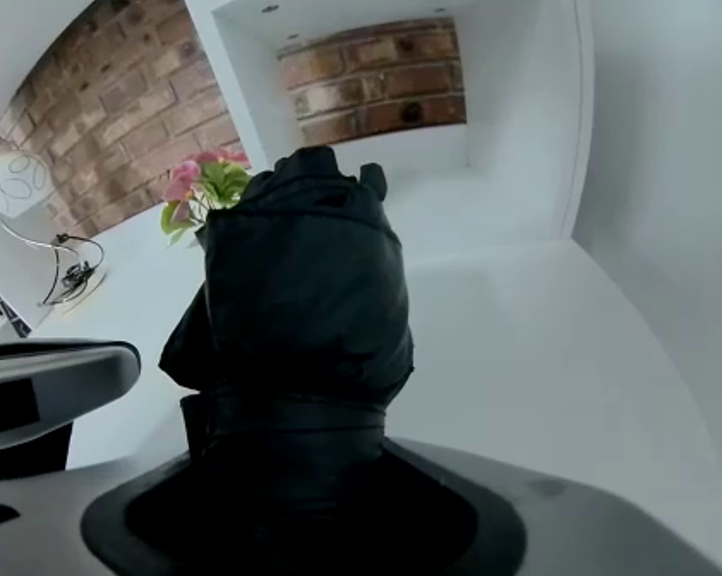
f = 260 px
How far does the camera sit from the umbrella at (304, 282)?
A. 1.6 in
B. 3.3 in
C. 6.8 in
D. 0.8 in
B
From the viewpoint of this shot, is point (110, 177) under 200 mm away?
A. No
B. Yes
A
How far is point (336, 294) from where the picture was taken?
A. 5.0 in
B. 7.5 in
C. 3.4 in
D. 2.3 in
C
